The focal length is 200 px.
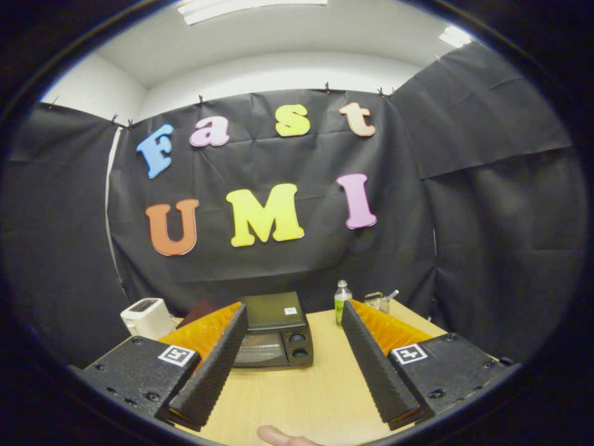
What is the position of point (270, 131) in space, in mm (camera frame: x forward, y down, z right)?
(1051, -608, -149)

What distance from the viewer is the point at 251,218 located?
97.6 cm

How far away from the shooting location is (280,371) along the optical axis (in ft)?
1.298

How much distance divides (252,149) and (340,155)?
481 mm

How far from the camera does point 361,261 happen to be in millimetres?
986

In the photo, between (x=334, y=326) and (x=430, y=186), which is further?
(x=430, y=186)

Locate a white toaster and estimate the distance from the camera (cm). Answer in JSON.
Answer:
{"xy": [146, 317], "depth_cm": 47.7}

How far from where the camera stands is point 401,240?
1004mm

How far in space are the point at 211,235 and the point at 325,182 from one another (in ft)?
2.155

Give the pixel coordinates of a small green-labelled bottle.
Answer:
[341, 302]

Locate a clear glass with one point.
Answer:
(378, 302)

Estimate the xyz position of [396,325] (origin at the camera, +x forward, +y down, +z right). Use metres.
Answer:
(0.095, 0.069, 0.060)

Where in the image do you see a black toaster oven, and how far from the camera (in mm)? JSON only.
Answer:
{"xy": [274, 334], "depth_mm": 395}

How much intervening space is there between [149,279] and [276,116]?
1.292 m

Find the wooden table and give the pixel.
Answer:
(320, 384)

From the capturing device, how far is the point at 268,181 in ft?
3.344

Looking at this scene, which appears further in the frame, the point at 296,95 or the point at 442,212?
the point at 296,95

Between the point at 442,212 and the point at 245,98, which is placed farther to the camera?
the point at 245,98

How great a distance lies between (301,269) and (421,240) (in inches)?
27.53

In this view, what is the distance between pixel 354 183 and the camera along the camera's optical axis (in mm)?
1028

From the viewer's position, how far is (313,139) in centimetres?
107.2

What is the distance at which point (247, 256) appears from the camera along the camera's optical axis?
94.1 cm
